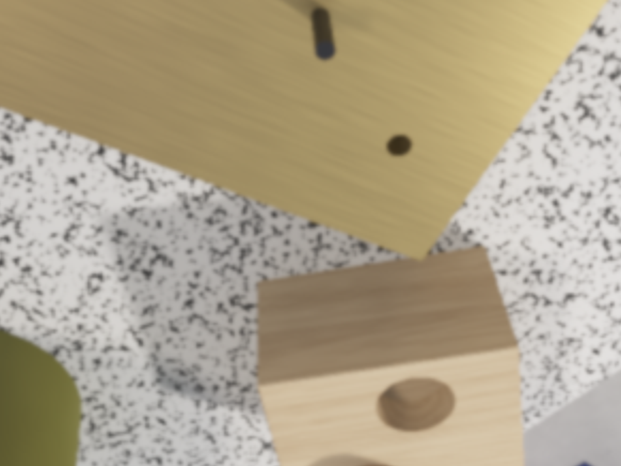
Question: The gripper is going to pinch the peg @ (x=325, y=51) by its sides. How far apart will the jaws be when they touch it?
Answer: 0.2 inches

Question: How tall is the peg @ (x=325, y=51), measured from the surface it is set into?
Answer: 0.8 inches

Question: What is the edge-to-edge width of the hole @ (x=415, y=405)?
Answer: 1.0 inches

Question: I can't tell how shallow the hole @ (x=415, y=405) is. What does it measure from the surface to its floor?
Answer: 0.5 inches

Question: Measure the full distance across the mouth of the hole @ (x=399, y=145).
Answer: 0.3 inches

